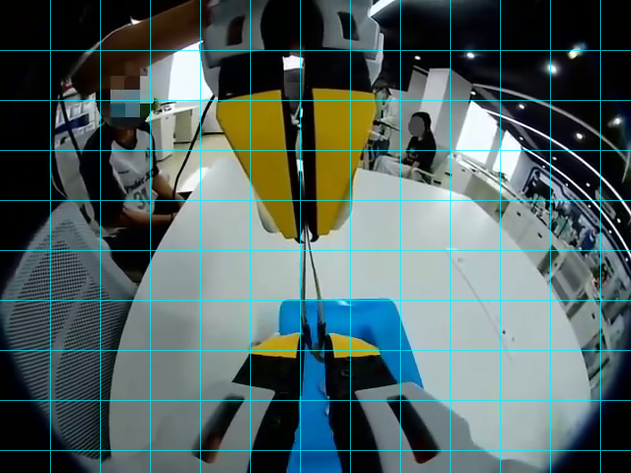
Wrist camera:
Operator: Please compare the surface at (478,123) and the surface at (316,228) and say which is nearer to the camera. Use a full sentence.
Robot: Checking the surface at (478,123) against the surface at (316,228), the one with less depth is the surface at (316,228).
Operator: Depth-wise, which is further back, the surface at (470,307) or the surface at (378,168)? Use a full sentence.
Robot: Between the surface at (470,307) and the surface at (378,168), the more distant from the lens is the surface at (378,168).
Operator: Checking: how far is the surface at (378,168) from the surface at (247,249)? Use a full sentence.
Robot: Between the surface at (378,168) and the surface at (247,249), the distance is 88.6 inches.
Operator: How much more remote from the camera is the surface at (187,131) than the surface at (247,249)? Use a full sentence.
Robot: With the surface at (247,249) set to zero depth, the surface at (187,131) sits at 105.9 inches.
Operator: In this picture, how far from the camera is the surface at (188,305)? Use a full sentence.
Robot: The camera depth at the surface at (188,305) is 8.2 inches.
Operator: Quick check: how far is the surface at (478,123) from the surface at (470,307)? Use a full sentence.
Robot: The direct distance between the surface at (478,123) and the surface at (470,307) works out to 215.1 inches.
